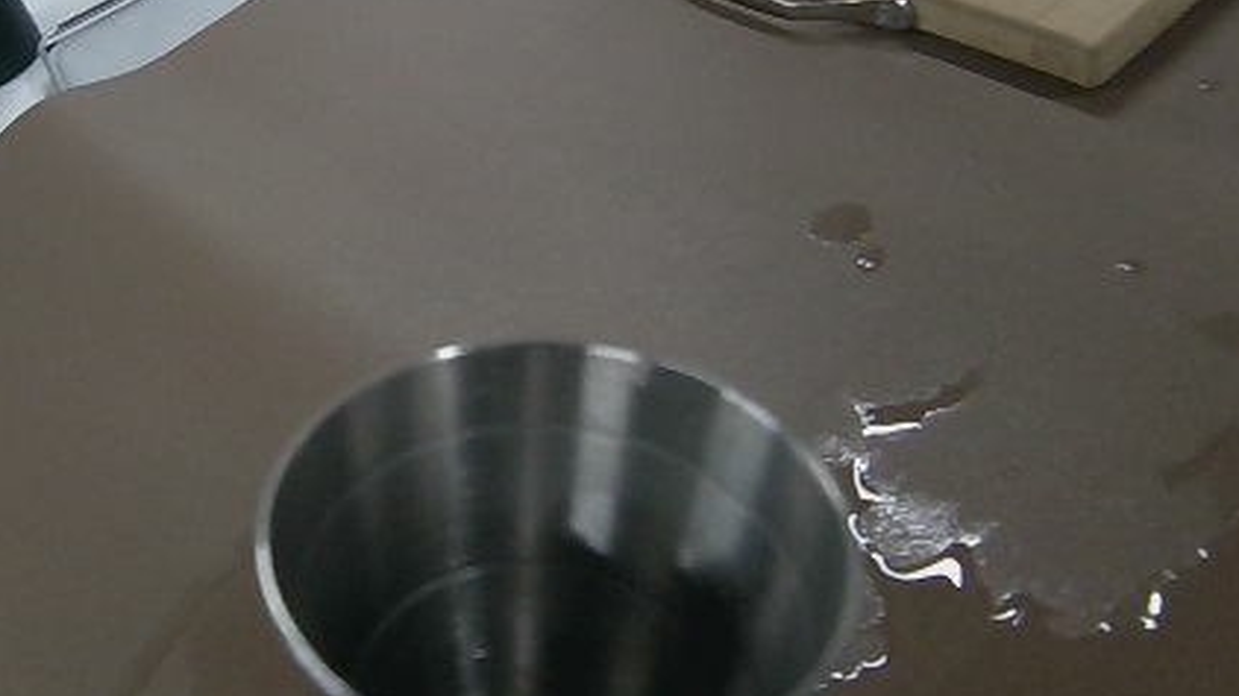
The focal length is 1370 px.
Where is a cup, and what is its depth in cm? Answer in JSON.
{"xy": [556, 565], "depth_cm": 18.7}
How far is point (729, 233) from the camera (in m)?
0.386
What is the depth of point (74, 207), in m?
0.488
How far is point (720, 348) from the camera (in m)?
0.356
